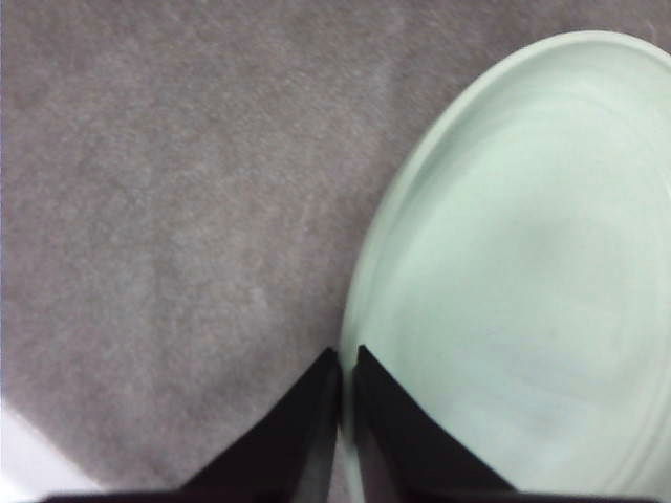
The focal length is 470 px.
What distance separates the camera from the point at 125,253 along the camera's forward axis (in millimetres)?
180

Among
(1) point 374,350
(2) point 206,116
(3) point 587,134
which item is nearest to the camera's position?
(1) point 374,350

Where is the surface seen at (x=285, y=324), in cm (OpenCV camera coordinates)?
(-2.3, 3.0, 18.8)

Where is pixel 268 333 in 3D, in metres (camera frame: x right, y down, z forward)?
(-0.030, 0.033, 0.188)

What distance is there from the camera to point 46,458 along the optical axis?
0.572ft

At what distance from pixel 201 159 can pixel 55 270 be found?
0.07 m

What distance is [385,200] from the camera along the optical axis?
186 mm

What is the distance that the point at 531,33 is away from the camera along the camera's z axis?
0.701 feet

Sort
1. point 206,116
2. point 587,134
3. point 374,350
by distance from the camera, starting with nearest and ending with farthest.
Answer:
point 374,350
point 587,134
point 206,116

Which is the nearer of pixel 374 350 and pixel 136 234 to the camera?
pixel 374 350

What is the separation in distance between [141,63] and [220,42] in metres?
0.03

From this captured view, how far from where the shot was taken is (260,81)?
19.0 centimetres

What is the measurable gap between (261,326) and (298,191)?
56 millimetres

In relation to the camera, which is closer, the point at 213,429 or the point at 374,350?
the point at 374,350

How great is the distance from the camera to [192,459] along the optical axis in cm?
18.4

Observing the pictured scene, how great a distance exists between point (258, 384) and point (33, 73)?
14.4 cm

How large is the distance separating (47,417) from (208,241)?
3.40 inches

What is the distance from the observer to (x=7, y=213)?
0.17 meters

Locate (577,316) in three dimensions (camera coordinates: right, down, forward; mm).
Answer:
(86, 25, 177)

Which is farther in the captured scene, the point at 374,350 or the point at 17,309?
the point at 17,309

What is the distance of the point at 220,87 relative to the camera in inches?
7.40

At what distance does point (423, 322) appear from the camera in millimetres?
152

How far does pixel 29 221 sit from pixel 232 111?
0.278ft
